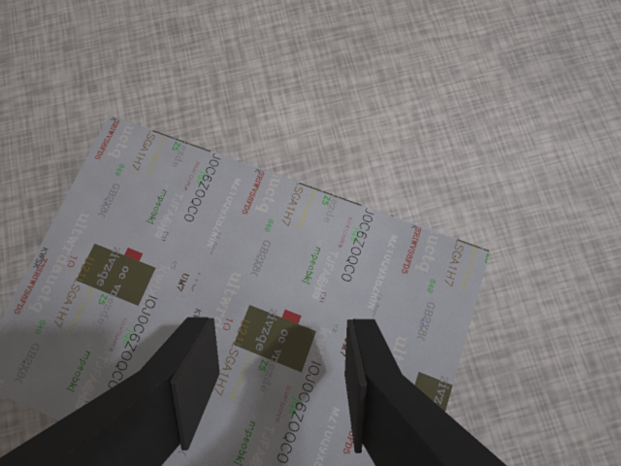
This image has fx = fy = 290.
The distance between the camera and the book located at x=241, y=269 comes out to 5 in.
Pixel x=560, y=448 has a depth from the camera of 5 in.
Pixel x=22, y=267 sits 5 in from the camera.
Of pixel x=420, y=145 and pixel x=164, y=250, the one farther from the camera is pixel x=420, y=145.
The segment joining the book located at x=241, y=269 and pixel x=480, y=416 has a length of 5 in.
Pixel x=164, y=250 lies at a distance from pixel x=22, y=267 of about 3 in.
